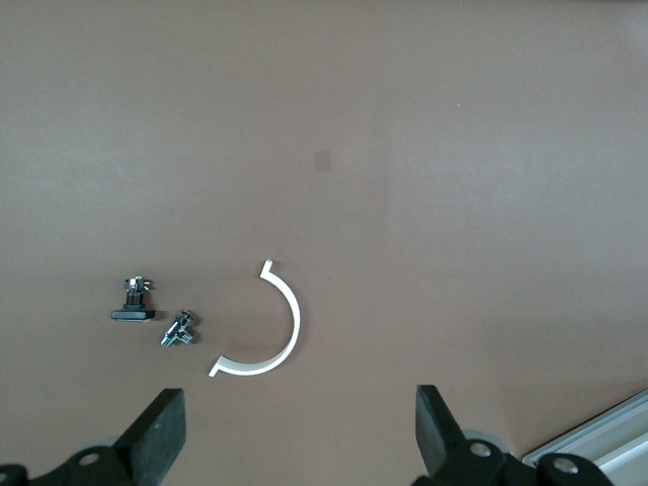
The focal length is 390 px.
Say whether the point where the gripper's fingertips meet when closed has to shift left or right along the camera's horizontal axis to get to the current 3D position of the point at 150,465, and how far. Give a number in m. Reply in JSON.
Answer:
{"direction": "left", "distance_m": 0.045}

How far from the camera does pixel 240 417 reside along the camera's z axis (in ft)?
2.022

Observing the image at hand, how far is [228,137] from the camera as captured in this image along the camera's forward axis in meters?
0.574

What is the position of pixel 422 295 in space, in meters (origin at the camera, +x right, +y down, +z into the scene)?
(0.146, 0.073, 0.600)

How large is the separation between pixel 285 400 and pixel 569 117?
1.990 ft

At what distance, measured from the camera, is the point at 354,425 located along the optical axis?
620 mm

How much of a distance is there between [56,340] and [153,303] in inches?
6.46

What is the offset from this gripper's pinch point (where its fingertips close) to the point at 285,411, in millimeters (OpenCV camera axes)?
(-56, 196, 452)

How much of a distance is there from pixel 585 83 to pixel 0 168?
870 mm

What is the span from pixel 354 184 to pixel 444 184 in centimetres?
13.4

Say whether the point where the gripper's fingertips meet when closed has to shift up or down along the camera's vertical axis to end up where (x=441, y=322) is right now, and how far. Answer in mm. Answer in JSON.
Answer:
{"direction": "down", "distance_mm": 54}

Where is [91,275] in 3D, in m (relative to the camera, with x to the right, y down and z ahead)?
(-0.358, 0.043, 0.592)

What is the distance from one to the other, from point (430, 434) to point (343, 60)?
0.548m

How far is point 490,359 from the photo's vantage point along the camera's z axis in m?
0.611

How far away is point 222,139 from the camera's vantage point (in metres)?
0.574

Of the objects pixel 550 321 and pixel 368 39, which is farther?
pixel 550 321

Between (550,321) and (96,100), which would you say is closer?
(96,100)

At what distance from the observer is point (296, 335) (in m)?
0.593

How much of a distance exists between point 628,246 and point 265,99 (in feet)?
1.935

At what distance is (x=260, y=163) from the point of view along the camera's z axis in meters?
0.578

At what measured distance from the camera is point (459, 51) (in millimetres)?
564

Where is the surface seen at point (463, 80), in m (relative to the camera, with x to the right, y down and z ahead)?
(0.198, -0.243, 0.569)

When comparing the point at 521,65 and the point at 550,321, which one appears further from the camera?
the point at 550,321

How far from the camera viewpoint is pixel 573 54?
22.29 inches

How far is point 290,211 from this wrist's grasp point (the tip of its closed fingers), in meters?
0.439
